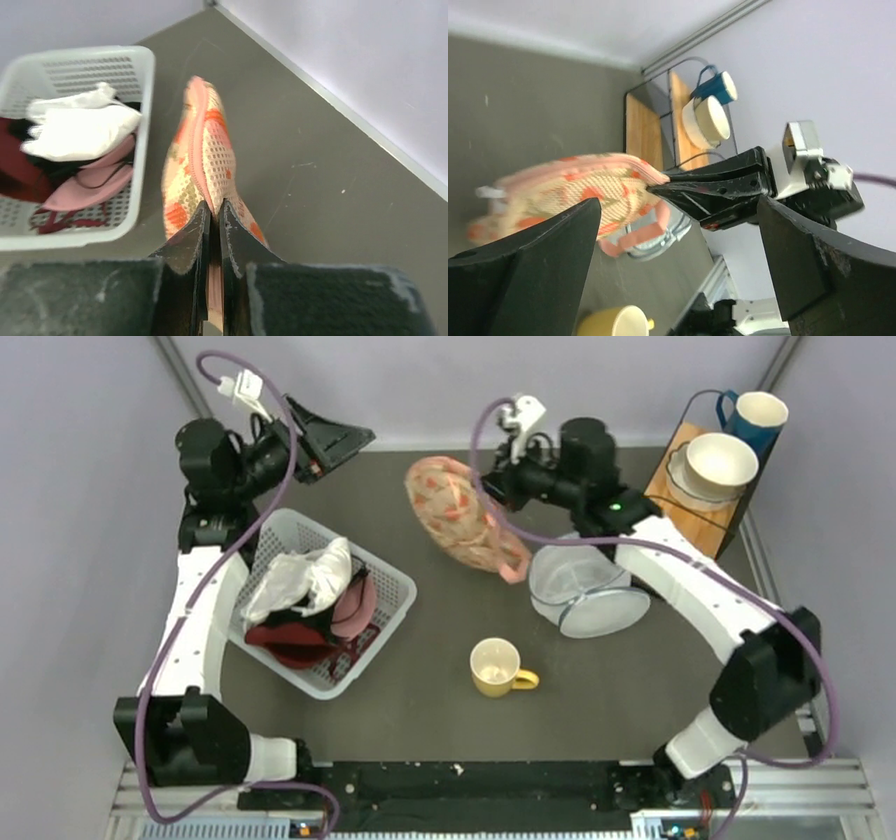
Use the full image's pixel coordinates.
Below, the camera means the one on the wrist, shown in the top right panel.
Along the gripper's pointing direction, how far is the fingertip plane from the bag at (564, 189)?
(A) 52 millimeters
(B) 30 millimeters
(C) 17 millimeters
A
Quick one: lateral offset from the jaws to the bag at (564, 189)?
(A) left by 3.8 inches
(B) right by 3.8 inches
A
